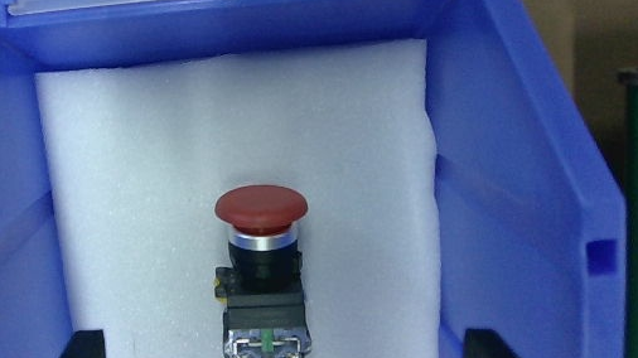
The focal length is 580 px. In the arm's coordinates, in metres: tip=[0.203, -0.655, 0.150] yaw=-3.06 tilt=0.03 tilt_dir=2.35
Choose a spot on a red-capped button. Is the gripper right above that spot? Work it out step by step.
Red-capped button: at (259, 209)
Going straight down, the gripper lands at: (272, 250)
Error right in the picture ≈ -0.005 m
Error up in the picture ≈ 0.016 m
Picture right, in the arm's axes = (cos(yaw), sin(yaw)) = (cos(-3.06), sin(-3.06)) = (-0.997, -0.082)
Picture up, in the arm's axes = (-sin(yaw), cos(yaw)) = (0.082, -0.997)
Move = error right · picture right + error up · picture up = -0.005 · (-0.997, -0.082) + 0.016 · (0.082, -0.997) = (0.006, -0.016) m
Target = tip + move = (0.203, -0.655) + (0.006, -0.016) = (0.209, -0.671) m
Distance to move = √(0.006² + (-0.016)²) = 0.017 m
Lined up (within 0.02 m)? 0.017 < 0.02, so yes
